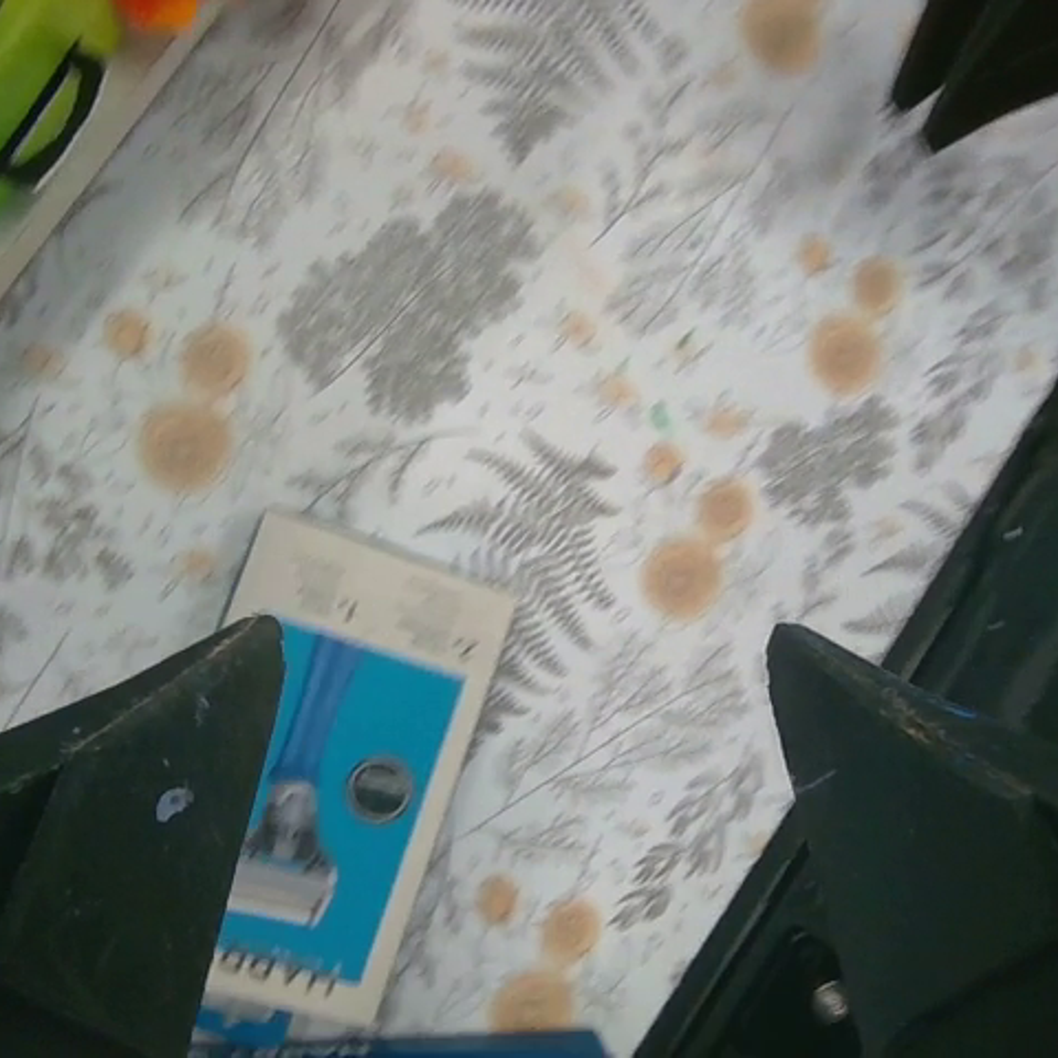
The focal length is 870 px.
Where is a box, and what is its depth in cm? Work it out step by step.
Pixel: (395, 640)
Endpoints: (239, 998), (390, 554)
Apparent size = √((390 − 239)² + (998 − 554)²) = 469 px
Physical size ≈ 18.7 cm
Distance = focal length × physical size ÷ apparent size = 870 × 18.7 ÷ 469 = 34.7 cm
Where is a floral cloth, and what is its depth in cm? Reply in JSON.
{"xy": [596, 303], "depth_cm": 42.0}
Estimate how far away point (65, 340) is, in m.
0.370
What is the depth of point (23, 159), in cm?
28.2
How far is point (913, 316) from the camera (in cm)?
45.7
